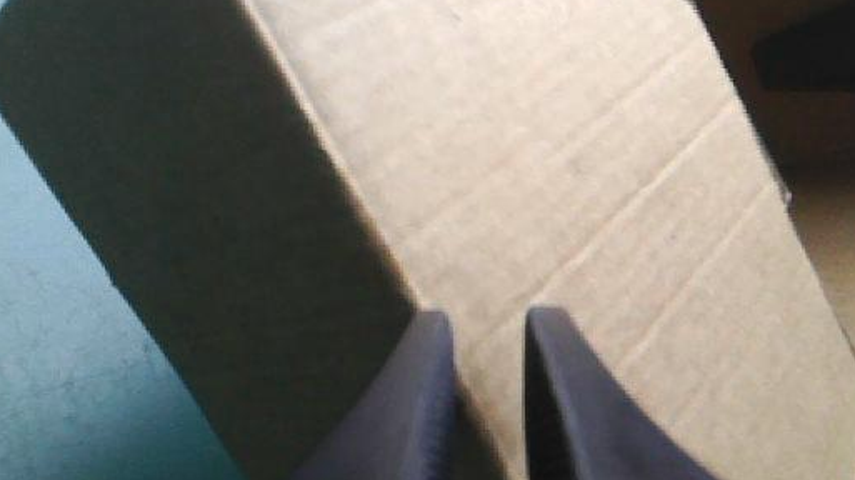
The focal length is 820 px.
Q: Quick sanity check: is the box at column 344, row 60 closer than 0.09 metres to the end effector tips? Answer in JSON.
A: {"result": true}
